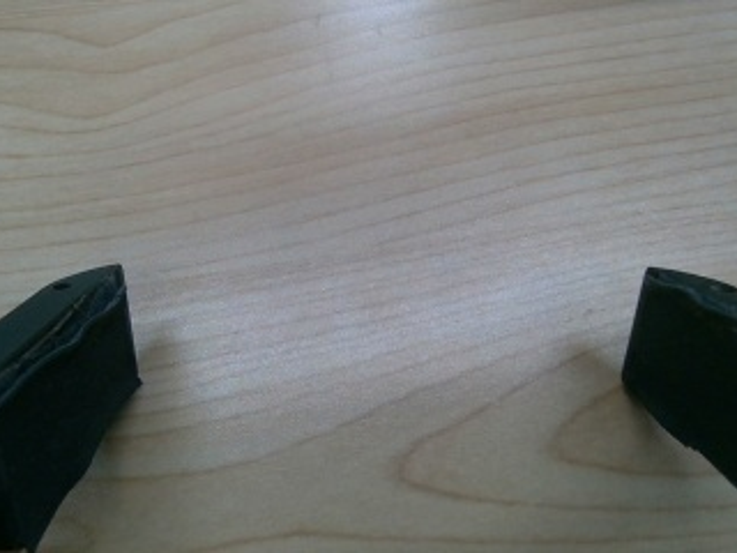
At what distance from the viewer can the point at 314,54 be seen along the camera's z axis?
13.1 centimetres

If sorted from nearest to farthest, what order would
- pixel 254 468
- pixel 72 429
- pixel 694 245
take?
pixel 72 429 → pixel 254 468 → pixel 694 245

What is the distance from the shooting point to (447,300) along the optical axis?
105mm

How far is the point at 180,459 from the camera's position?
8.8cm

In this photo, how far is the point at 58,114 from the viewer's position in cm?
11.8

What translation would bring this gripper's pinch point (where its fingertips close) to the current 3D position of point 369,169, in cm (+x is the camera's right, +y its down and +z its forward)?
(0.0, -2.7, 0.5)

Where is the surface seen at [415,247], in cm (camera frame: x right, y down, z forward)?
(1.0, -0.6, 10.9)

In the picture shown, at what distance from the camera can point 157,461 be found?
88mm

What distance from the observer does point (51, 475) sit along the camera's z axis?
6.2 centimetres

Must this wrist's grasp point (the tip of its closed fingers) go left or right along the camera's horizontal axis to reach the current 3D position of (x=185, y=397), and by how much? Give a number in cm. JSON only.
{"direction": "left", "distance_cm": 3.6}

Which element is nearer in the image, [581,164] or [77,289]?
[77,289]

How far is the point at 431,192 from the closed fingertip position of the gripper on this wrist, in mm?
25

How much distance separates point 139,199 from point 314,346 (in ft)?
0.17

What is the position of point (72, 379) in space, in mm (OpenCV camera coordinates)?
(-40, 14, 65)

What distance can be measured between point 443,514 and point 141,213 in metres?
0.09

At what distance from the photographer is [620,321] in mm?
105

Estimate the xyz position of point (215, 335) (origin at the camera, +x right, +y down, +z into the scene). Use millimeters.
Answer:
(-31, 12, 98)

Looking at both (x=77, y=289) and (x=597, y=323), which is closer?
(x=77, y=289)

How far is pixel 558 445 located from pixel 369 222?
0.189ft

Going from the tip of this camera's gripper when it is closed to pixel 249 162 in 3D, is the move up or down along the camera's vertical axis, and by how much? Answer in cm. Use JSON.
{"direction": "up", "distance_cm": 2.9}

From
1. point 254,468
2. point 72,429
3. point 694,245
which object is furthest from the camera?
point 694,245

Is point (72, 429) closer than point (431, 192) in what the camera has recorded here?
Yes

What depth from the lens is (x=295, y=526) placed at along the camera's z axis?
0.280 feet

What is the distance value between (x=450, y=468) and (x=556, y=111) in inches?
3.52

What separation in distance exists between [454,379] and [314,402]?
27 millimetres

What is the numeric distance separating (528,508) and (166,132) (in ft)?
0.37

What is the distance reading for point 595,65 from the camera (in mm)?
135
